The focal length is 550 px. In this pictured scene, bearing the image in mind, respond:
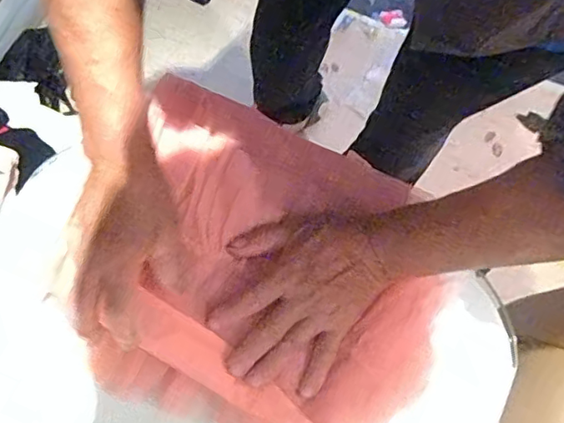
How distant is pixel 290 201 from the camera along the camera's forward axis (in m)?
0.511

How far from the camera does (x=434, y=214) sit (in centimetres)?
44.5

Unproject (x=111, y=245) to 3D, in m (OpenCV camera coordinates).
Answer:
(-0.134, 0.027, 0.414)

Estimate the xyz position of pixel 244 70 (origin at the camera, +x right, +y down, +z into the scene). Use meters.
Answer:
(-0.086, -0.306, 1.186)

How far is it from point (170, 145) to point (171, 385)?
0.227 m

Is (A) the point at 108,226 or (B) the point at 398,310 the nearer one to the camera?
(A) the point at 108,226

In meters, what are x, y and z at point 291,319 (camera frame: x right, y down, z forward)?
(0.006, 0.092, 0.478)

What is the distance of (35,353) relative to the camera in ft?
2.347

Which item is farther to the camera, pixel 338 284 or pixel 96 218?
pixel 338 284

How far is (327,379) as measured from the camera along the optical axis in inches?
19.35

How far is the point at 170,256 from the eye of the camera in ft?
1.512

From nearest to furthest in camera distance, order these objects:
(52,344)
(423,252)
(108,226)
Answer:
(108,226)
(423,252)
(52,344)

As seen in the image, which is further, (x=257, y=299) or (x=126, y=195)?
(x=257, y=299)

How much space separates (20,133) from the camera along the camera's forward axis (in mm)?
799

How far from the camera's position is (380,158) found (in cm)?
70.0

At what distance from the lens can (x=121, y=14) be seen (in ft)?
1.221

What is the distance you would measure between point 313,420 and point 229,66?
862mm

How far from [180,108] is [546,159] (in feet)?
1.001

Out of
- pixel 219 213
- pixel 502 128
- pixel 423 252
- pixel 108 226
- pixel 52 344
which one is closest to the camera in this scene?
pixel 108 226

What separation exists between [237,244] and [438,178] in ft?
2.712

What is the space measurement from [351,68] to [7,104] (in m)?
0.723

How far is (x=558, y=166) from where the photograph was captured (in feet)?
1.258

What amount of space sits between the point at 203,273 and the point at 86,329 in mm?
116
